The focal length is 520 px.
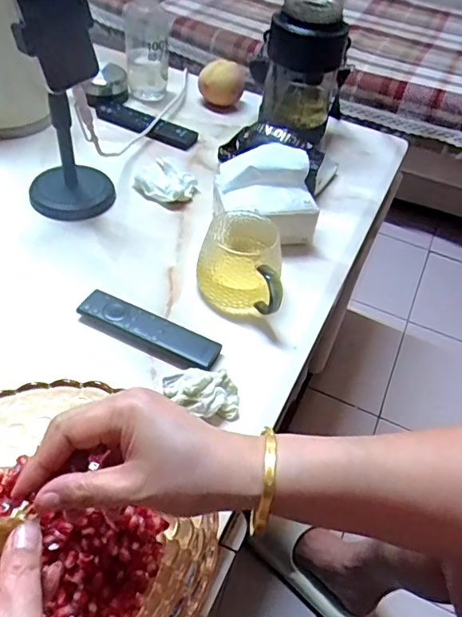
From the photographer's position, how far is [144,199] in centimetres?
73.4

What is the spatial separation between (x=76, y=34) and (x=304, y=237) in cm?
34.2

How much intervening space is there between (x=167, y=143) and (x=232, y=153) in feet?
0.411

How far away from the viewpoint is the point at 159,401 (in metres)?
0.314

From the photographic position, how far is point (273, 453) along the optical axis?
329 mm

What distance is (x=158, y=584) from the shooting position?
1.208 ft

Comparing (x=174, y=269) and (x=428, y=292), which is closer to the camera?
(x=174, y=269)

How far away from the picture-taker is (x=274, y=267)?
1.864ft

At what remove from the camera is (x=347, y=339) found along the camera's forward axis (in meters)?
1.261

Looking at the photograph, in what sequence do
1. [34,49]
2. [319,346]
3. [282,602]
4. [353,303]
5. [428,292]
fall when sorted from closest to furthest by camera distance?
[34,49] → [282,602] → [319,346] → [353,303] → [428,292]

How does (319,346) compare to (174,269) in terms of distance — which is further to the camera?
(319,346)

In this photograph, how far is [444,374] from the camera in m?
1.233

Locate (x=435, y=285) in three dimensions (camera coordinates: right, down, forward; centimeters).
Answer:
(57.0, -6.4, 145.4)

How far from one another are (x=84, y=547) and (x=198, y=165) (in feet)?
1.877

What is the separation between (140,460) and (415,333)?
105.6 cm

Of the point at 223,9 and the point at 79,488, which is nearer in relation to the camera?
the point at 79,488

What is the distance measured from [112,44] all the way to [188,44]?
211 mm

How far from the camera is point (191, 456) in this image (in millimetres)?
299

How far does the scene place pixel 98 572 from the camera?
0.363m

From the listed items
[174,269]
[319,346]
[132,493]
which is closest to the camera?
[132,493]

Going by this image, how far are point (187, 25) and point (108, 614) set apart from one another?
1.334 metres

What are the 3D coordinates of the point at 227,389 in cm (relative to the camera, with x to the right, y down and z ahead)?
(-0.3, 7.9, 50.7)

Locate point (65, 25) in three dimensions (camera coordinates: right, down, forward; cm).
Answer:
(-17.0, -28.8, 54.6)
